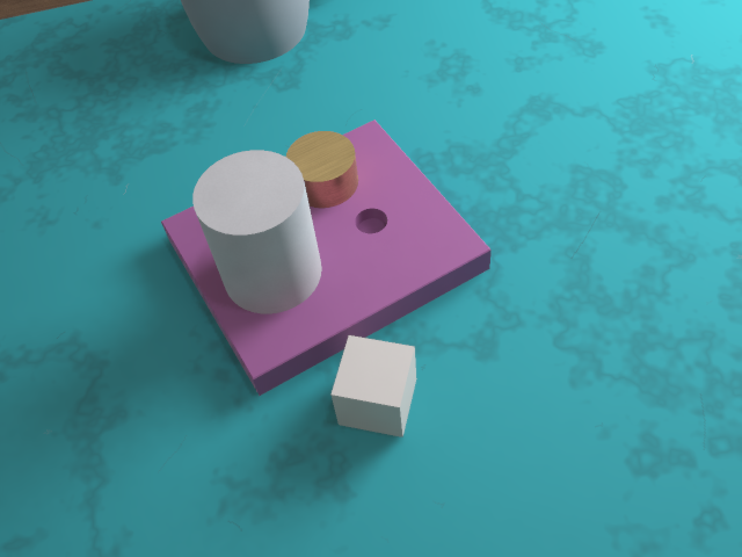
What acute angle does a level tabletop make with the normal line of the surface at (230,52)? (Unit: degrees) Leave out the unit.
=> 14
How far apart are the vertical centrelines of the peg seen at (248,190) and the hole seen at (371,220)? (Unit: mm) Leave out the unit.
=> 51
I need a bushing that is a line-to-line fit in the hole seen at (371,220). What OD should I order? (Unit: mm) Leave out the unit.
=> 15
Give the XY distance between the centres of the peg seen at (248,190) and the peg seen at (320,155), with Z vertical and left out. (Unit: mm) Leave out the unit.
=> 56
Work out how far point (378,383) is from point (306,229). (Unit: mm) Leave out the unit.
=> 67
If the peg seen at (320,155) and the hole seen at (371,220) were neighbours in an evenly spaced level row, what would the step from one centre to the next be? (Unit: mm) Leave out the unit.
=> 33
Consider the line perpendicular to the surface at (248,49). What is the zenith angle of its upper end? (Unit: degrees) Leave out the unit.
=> 78
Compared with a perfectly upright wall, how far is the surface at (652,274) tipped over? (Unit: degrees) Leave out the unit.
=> 90
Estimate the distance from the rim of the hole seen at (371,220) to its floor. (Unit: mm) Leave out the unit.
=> 7
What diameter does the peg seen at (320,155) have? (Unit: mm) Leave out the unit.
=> 32
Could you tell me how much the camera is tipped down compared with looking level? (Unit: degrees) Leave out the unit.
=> 54
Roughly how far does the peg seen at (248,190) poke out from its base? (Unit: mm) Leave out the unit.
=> 54
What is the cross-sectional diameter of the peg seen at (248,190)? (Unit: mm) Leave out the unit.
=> 43
